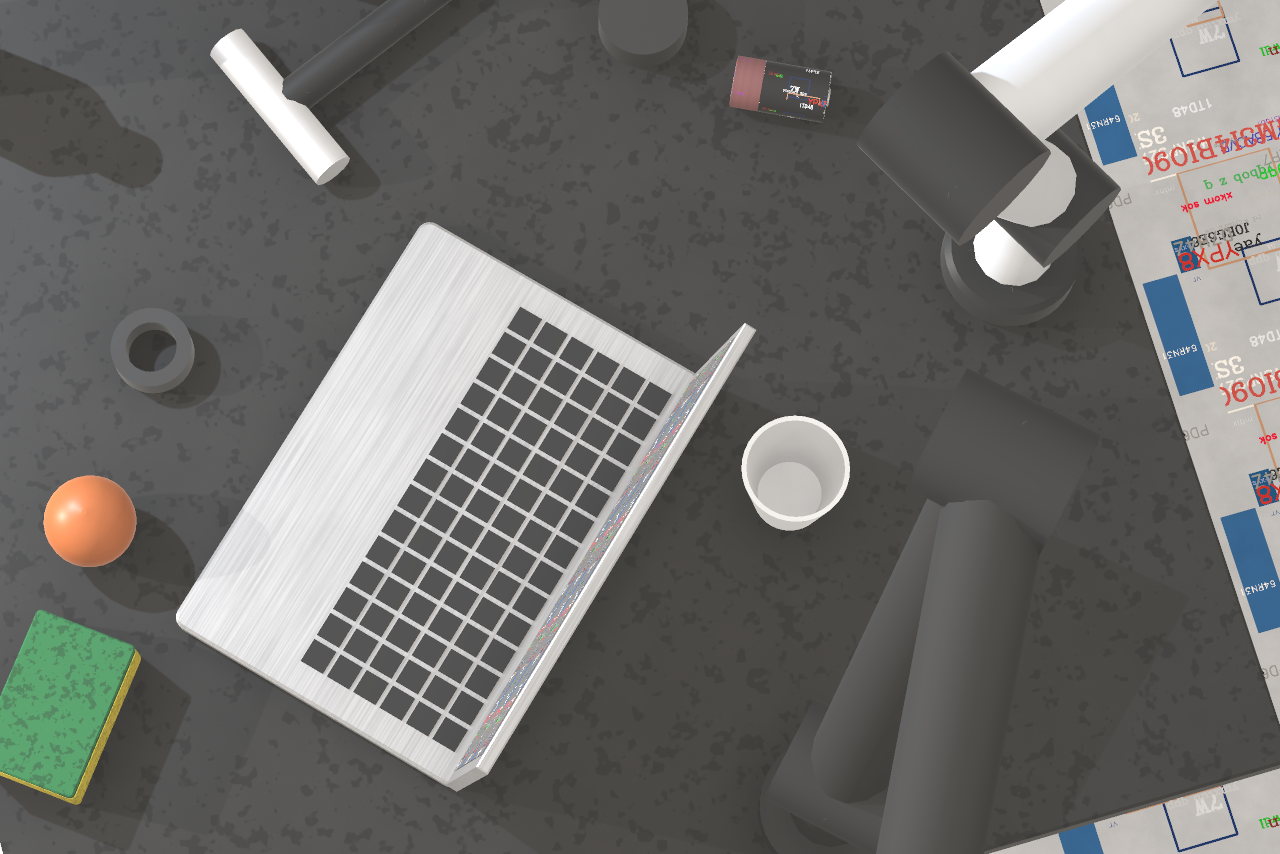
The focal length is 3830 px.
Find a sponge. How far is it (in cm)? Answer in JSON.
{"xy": [62, 705], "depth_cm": 233.4}
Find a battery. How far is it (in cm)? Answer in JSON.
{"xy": [780, 89], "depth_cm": 243.3}
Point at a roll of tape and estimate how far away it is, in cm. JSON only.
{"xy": [145, 324], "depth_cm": 241.0}
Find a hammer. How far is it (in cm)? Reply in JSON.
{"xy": [315, 80], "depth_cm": 243.8}
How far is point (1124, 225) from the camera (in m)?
3.362
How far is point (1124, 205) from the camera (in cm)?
336.6
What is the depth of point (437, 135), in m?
2.457
